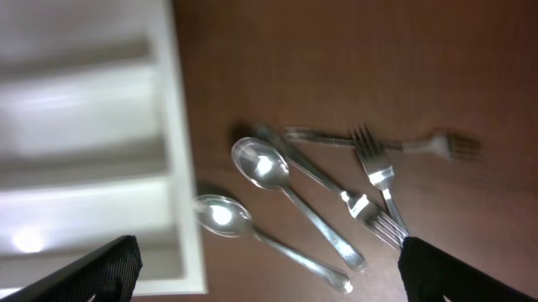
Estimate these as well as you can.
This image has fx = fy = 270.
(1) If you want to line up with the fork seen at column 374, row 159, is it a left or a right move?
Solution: The answer is right.
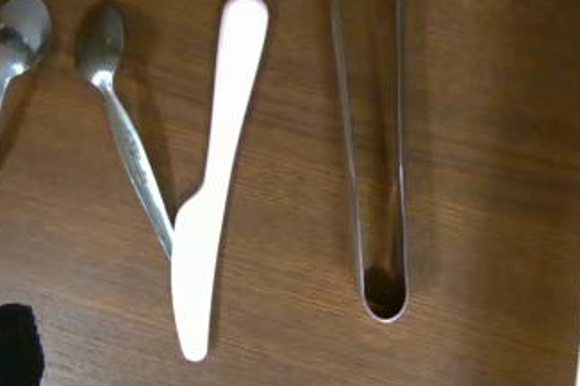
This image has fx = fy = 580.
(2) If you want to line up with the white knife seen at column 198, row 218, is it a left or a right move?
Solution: The answer is left.
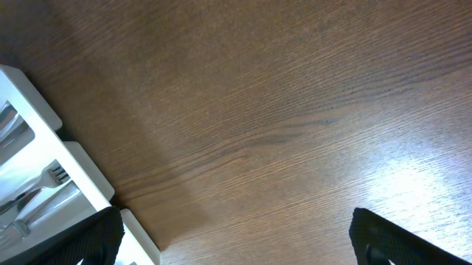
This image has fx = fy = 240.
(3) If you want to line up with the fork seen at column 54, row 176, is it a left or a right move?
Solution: The answer is left.
